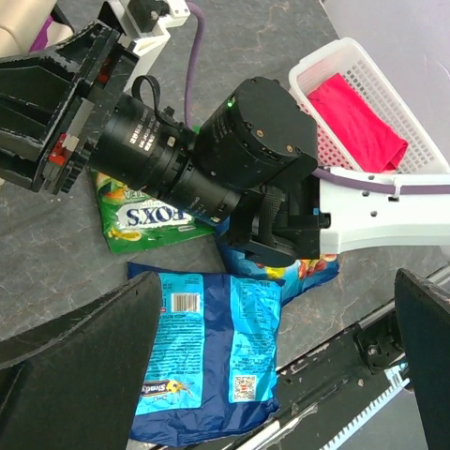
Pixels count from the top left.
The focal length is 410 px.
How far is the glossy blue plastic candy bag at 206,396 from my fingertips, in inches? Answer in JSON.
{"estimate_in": 13.7}
